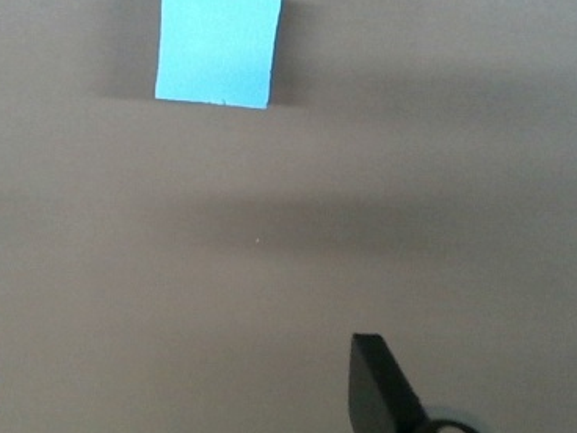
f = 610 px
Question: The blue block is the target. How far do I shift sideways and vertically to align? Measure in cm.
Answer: 1.3cm to the right and 10.6cm up

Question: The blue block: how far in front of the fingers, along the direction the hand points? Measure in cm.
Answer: 14.7cm

